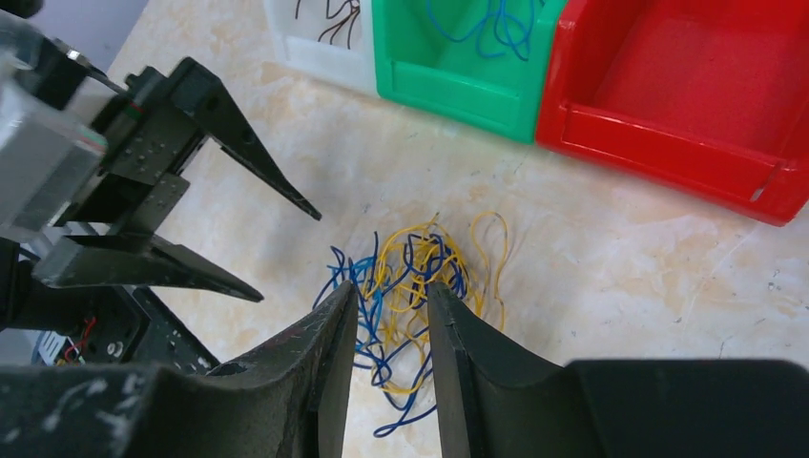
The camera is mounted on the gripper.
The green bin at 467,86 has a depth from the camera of 24.7 cm.
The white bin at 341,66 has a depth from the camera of 30.9 cm.
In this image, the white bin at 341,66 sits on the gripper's left.
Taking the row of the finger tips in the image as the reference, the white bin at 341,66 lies above it.
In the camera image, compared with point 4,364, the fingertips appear higher.
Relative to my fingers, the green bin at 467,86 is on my right.
